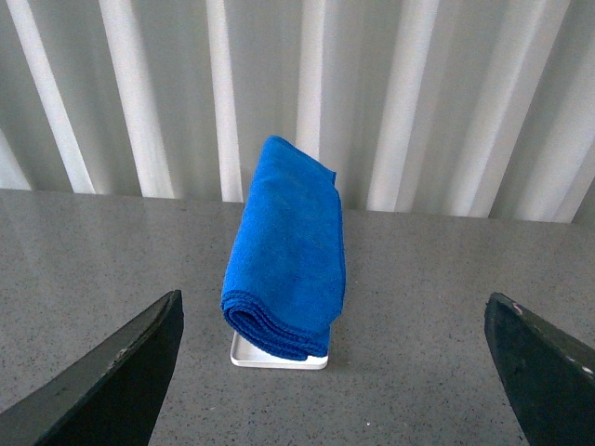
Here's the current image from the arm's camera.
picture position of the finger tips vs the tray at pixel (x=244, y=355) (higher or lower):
higher
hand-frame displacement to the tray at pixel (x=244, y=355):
left by 6.6 cm, down by 25.5 cm and forward by 20.5 cm
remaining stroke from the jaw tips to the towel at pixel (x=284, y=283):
17.3 cm
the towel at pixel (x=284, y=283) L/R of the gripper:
left
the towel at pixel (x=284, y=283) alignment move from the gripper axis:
left by 2.0 cm and down by 13.0 cm
